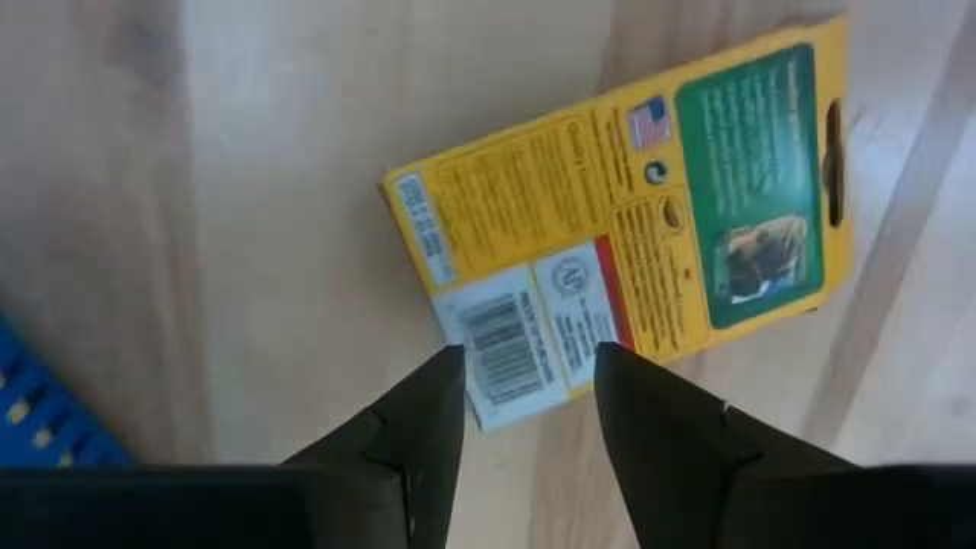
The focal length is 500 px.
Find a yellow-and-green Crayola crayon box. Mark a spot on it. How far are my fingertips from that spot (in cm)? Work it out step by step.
Where the fingertips would meet: at (536, 365), depth ≈ 11.0 cm
Yellow-and-green Crayola crayon box: at (635, 223), depth ≈ 11.3 cm
Forward = object depth - fingertip depth = 11.3 - 11.0 = 0.3 cm
Right of the fingertips ≈ 2.3 cm
Down from the fingertips ≈ -3.2 cm
Straight-line distance = √(forward² + right² + down²) = √(0.3² + 2.3² + (-3.2)²) = 4.0 cm
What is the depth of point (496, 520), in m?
0.155
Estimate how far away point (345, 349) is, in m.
0.125
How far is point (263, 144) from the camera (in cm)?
10.5
